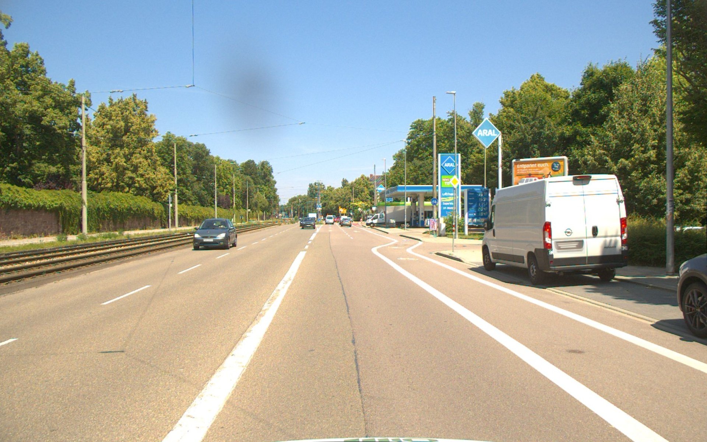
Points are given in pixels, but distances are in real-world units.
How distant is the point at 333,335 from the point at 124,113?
69.3 meters

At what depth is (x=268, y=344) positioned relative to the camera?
7.14 m

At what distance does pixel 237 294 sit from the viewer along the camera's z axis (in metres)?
11.8

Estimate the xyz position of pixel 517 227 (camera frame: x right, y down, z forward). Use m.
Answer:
(4.22, 0.25, 15.79)

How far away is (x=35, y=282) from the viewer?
14541 millimetres

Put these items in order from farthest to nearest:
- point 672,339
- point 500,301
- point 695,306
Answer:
1. point 500,301
2. point 695,306
3. point 672,339

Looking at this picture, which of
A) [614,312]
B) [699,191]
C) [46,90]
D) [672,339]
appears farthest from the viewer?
[46,90]

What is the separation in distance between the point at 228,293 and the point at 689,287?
821 cm

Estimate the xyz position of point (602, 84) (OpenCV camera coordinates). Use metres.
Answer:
(16.72, -8.72, 40.85)

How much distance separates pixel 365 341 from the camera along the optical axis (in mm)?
7252

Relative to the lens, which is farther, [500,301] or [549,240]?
[549,240]

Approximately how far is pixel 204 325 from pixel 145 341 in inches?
50.4

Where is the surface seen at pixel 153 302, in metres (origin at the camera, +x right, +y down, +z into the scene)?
(-3.84, 1.51, 11.12)

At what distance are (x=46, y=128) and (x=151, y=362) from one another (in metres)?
46.6

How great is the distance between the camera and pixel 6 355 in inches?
278

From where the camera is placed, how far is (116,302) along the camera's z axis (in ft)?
37.0

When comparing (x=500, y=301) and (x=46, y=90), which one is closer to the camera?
(x=500, y=301)

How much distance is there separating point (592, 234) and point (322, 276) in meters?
6.71

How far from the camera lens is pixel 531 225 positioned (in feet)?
48.5

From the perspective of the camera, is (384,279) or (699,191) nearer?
(384,279)

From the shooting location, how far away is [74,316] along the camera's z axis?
9.72m

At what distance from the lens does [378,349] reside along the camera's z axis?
272 inches

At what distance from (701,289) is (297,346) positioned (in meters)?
5.62
